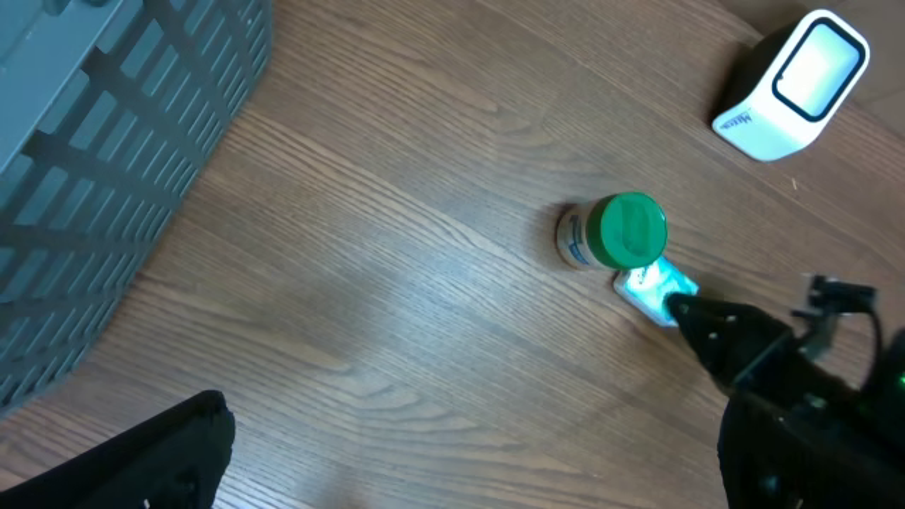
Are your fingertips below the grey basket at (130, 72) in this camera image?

yes

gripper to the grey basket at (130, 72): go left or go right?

left

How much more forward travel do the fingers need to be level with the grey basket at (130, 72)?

about 5.3 inches

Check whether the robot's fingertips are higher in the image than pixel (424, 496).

yes

